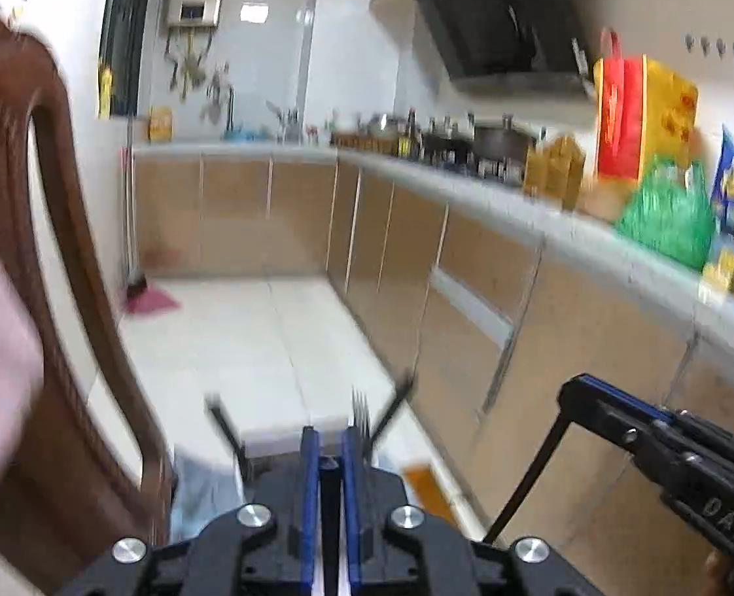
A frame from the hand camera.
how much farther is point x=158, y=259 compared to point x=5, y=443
6.4 feet
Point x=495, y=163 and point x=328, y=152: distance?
3.6 feet
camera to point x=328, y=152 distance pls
6.9 feet
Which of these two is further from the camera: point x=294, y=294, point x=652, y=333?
point x=294, y=294
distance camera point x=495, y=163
4.3 feet
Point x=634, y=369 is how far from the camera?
1.9 feet
